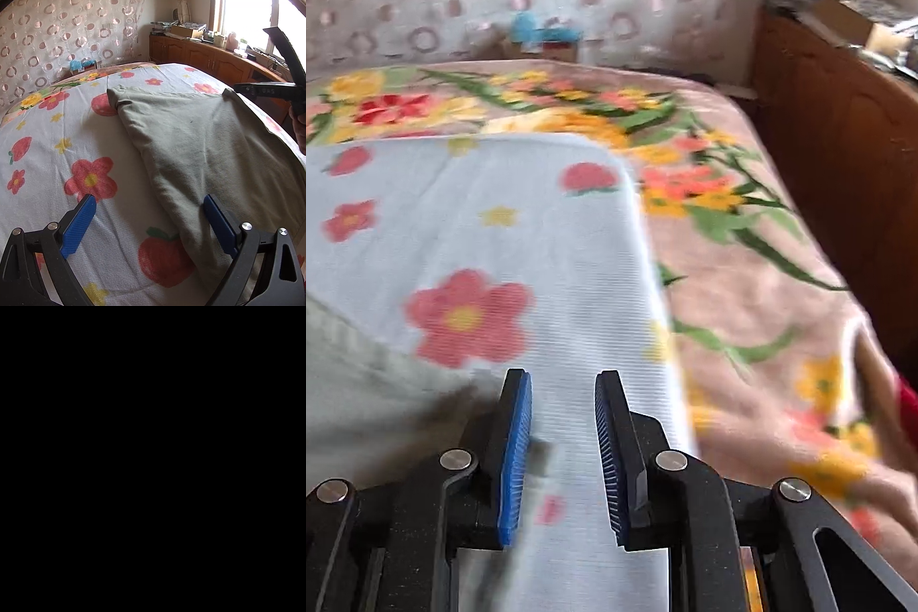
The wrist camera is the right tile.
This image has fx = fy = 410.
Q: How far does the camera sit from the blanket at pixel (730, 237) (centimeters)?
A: It's about 61.8 cm away.
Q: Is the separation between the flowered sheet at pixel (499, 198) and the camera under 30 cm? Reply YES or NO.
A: YES
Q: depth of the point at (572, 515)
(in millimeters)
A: 132 mm.
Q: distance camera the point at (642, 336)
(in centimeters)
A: Estimated at 19.0 cm.
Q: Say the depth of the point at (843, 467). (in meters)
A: 0.370 m, roughly.
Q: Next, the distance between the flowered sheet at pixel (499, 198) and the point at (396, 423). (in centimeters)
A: Just about 15.0 cm.
